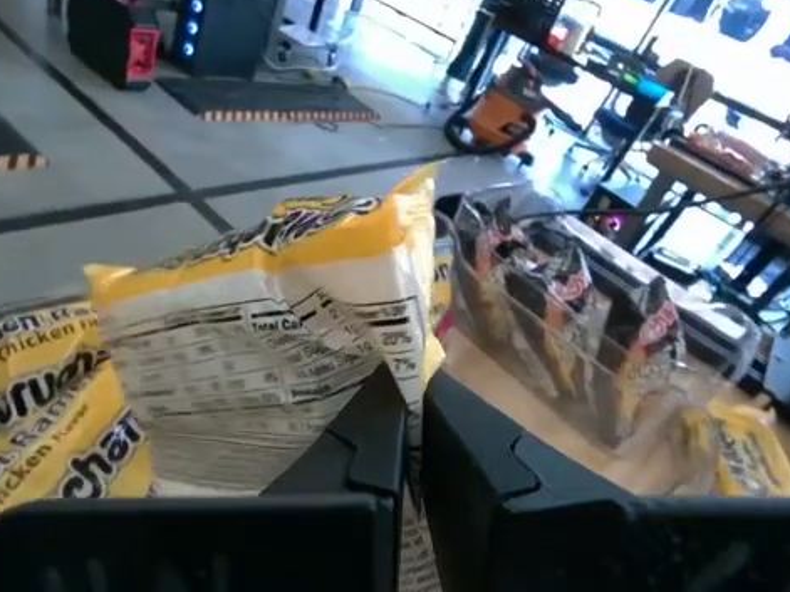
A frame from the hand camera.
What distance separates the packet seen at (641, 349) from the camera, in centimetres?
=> 43.4 centimetres
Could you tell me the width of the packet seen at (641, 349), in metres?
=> 0.064 metres
